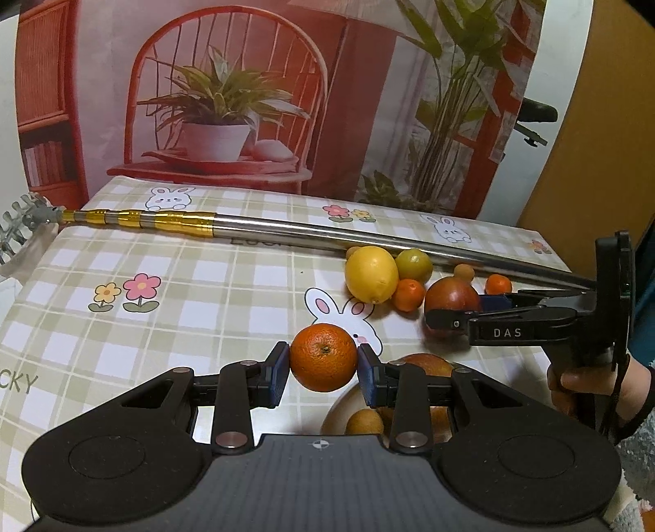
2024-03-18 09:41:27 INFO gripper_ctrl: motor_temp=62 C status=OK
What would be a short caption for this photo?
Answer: Gripper holding an orange above a table
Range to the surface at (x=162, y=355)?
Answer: around 23.3 cm
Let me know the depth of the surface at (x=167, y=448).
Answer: around 5.6 cm
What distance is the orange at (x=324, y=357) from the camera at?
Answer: around 13.9 cm
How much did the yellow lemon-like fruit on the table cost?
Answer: I can't tell what the fruit cost from the photo.
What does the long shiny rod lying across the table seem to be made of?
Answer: It seems to be made of metal.
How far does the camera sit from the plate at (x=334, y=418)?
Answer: around 20.1 cm
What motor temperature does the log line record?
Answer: The log line records a motor temperature of 62 C.
